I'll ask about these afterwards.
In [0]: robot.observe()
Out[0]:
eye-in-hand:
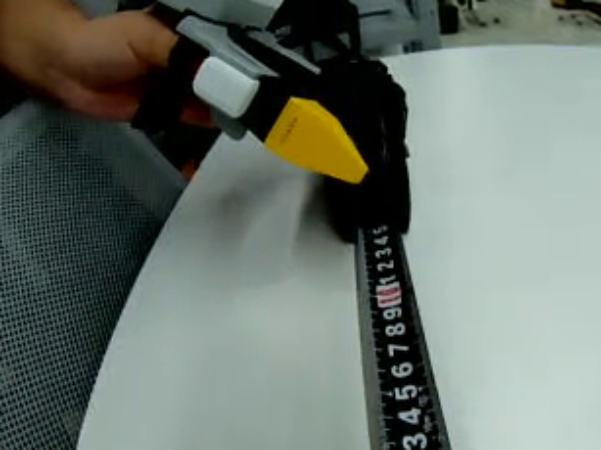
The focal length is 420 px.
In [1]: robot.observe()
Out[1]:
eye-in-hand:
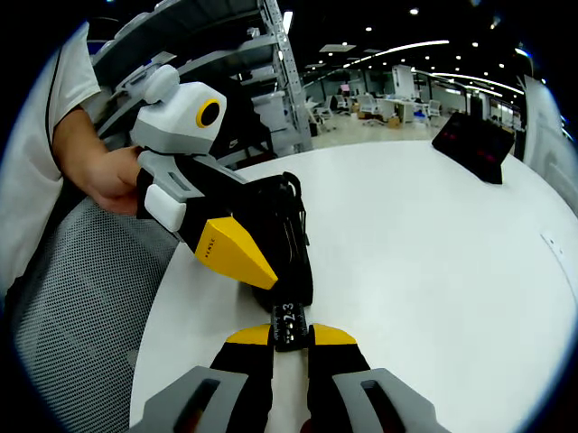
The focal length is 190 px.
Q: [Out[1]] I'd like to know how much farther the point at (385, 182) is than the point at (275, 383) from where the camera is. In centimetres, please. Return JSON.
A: {"result_cm": 17.7}
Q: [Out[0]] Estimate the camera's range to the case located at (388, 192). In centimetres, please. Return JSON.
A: {"result_cm": 21.2}
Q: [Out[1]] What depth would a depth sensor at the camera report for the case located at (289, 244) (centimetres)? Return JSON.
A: {"result_cm": 12.9}
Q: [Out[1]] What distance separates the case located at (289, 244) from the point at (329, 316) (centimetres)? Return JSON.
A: {"result_cm": 6.6}
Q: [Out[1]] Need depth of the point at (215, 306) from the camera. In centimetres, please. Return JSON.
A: {"result_cm": 15.8}
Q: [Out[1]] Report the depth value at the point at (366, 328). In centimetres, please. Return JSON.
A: {"result_cm": 12.0}
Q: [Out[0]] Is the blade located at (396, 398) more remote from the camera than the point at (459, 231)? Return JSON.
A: {"result": false}
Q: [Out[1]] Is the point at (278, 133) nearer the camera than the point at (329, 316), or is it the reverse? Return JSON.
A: {"result": "point at (329, 316)"}
